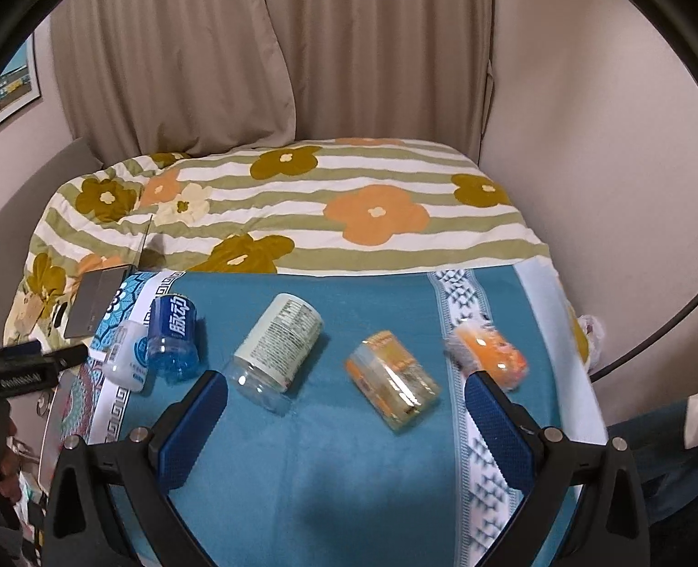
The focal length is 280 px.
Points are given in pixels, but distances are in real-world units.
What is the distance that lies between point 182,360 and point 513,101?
4.370 ft

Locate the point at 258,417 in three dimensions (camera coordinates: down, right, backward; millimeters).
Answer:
(138, -94, -257)

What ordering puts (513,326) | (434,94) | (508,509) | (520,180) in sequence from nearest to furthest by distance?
(508,509)
(513,326)
(520,180)
(434,94)

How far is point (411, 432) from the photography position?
9.69 inches

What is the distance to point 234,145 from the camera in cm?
120.4

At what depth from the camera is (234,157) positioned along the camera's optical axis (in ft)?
3.387

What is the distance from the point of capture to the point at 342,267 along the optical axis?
0.649 metres

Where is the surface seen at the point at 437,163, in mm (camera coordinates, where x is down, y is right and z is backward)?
(-475, 349, -997)

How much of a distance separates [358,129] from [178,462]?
1.432 m

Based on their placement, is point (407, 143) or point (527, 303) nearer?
point (527, 303)

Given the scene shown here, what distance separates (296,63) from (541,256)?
1.211 m

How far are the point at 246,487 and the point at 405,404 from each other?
17.7 centimetres

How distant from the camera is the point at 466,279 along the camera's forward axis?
15.13 inches

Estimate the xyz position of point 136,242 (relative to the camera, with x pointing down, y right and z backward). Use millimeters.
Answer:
(-150, -728, -758)

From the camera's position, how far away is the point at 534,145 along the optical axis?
791 mm

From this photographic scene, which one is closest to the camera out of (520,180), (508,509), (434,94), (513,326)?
(508,509)

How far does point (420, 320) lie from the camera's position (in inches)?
13.19

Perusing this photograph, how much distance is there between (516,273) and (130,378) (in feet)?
1.791

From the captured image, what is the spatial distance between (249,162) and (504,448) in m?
1.161

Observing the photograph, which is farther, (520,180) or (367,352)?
(520,180)

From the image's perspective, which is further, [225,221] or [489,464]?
[225,221]

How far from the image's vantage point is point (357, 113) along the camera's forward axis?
3.855 ft

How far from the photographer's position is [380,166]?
942 mm
